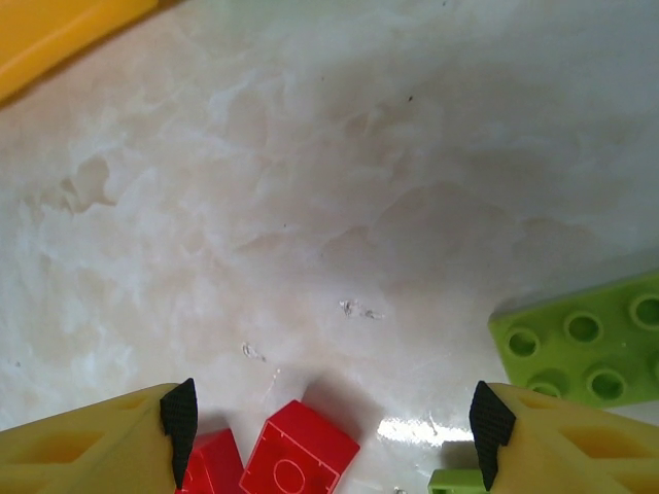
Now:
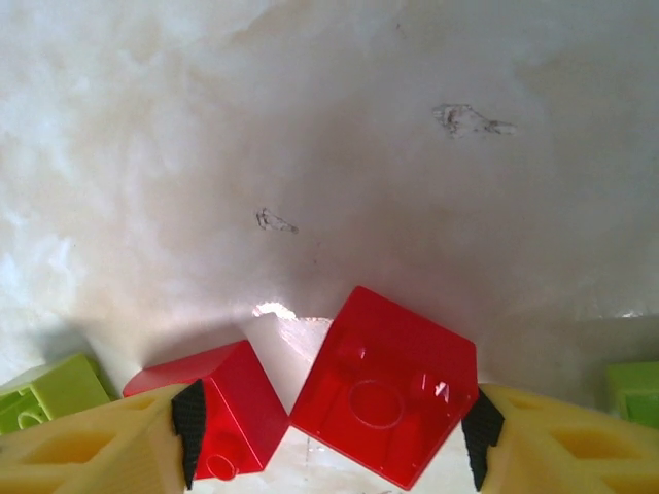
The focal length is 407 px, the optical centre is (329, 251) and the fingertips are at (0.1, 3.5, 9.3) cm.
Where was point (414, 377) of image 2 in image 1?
[312, 462]
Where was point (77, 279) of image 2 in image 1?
[131, 373]
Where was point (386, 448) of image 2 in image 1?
out of view
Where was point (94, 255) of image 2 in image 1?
[145, 359]
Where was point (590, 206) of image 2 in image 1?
[420, 364]
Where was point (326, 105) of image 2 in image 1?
[284, 290]
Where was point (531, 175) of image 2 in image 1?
[389, 343]
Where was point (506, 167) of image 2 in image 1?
[376, 336]
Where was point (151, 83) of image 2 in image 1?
[194, 264]
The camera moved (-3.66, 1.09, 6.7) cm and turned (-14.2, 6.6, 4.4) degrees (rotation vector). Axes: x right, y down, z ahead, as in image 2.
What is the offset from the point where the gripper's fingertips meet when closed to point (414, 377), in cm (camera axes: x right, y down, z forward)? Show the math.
Same point in image 1: (312, 462)
Lens distortion: small
With the camera's turn undone = (312, 462) rotated by (14.2, -6.6, -4.4) degrees = (279, 350)
Disparity in x = 279 − 414 = -135 px
Pixels from centre = 279 − 329 = -50 px
Depth = (focal length × move right − pixels from centre × move ahead) / disparity = (407 × (-3.66) − (-50) × 6.7) / (-135) = (-1489.62 − (-335)) / (-135) = -1154.62 / (-135) = 8.6 cm
Right of the camera = (x − centre x) × depth / focal length = (414 − 329) × 8.6 / 407 = 1.8 cm
Down from the camera = (y − centre y) × depth / focal length = (377 − 251) × 8.6 / 407 = 2.7 cm
Offset = (right, down, depth) − fingertips = (1.8, 2.7, 8.6) − (0.1, 3.5, 9.3) = (1.7, -0.8, -0.7) cm
Between the fingers? maybe
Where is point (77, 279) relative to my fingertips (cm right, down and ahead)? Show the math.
Same point in image 1: (131, 373)
Lens distortion: small, but the parallax is too slight for a reliable depth
Depth by eye ≈ 13.6 cm
Right of the camera = (x − centre x) × depth / focal length = (77 − 329) × 13.6 / 407 = -8.4 cm
Down from the camera = (y − centre y) × depth / focal length = (279 − 251) × 13.6 / 407 = 0.9 cm
Offset = (right, down, depth) − fingertips = (-8.4, 0.9, 13.6) − (0.1, 3.5, 9.3) = (-8.5, -2.6, 4.3) cm
Between the fingers? no
